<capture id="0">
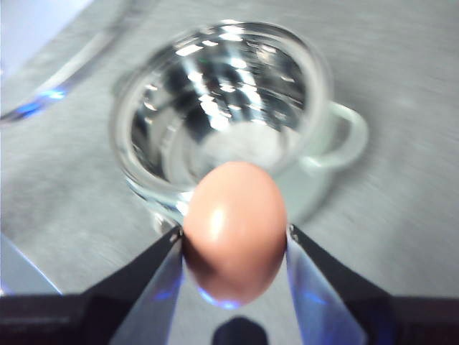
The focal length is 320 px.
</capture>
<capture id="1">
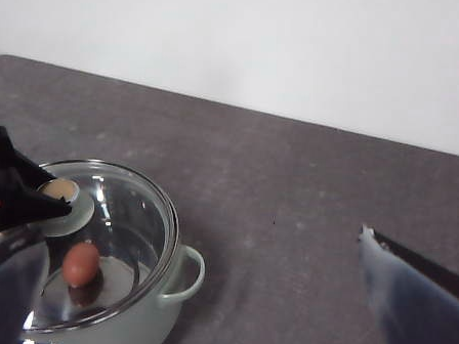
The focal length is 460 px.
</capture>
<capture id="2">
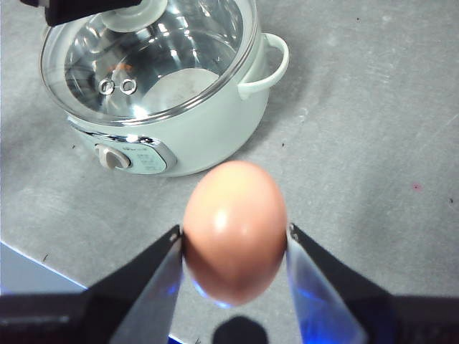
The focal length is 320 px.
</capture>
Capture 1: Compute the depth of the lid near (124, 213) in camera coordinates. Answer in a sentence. The camera is separated from the lid near (124, 213) by 23.5 in.
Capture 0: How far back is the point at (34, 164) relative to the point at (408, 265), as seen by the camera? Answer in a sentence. The depth of the point at (34, 164) exceeds that of the point at (408, 265) by 8.8 in.
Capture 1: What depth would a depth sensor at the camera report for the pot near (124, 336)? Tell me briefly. The pot near (124, 336) is at a depth of 18.3 in.
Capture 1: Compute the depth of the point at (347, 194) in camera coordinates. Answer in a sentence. The camera is separated from the point at (347, 194) by 30.4 in.
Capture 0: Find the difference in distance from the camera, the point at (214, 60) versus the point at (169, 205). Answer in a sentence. The depth offset of the point at (214, 60) relative to the point at (169, 205) is 4.4 in.
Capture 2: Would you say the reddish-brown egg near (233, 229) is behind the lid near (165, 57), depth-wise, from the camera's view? no
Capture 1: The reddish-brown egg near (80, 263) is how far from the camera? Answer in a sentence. The reddish-brown egg near (80, 263) has a depth from the camera of 21.1 in.
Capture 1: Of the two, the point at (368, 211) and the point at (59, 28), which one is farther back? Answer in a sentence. Of the point at (368, 211) and the point at (59, 28), the more distant from the viewpoint is the point at (59, 28).
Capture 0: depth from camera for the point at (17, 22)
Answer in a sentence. The point at (17, 22) lies at roughly 28.7 in from the camera.
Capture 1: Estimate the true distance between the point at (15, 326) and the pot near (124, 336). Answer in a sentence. Taking depth into account, the point at (15, 326) and the pot near (124, 336) are 15.0 in apart.
